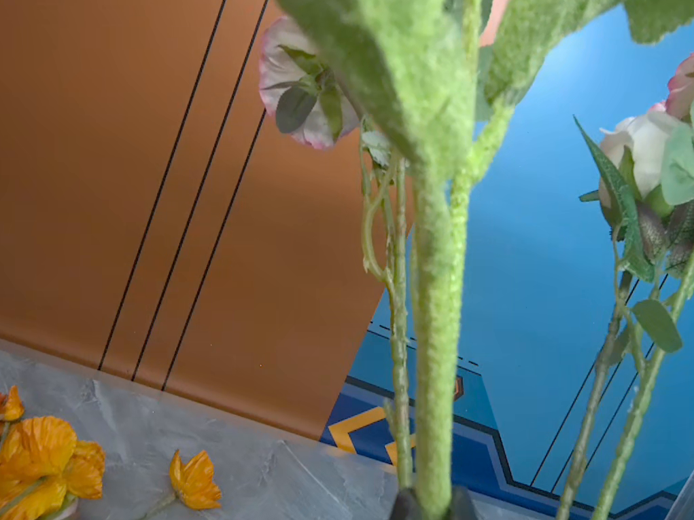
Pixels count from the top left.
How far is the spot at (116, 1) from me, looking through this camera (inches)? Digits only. 20.2
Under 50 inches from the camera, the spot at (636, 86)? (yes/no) yes
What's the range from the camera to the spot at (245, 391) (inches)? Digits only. 24.5
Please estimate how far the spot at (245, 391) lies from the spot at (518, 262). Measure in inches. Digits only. 15.1
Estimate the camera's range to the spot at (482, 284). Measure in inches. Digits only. 22.8
